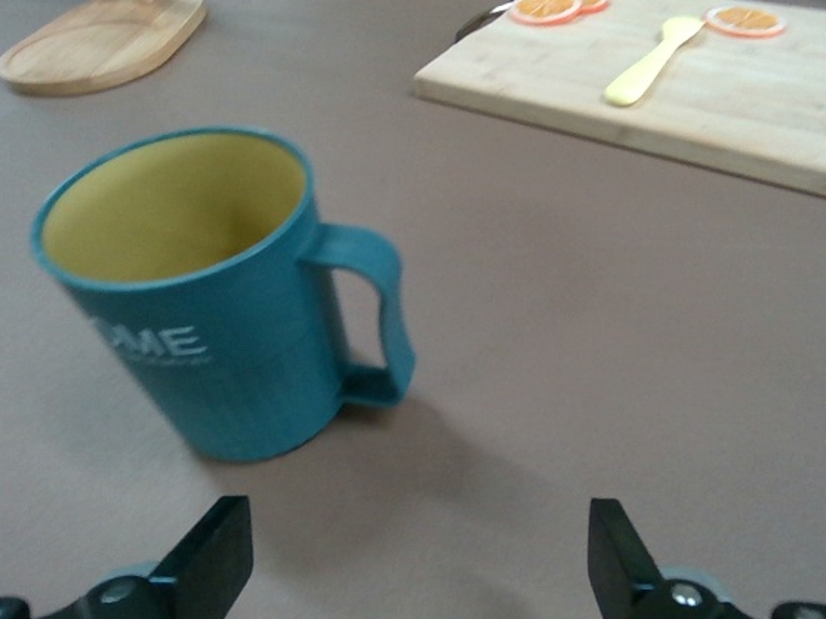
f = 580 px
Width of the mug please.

Maybe 7.7 centimeters.

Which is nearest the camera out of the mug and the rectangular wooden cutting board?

The mug, by the look of it.

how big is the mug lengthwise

About 12.0 centimeters.

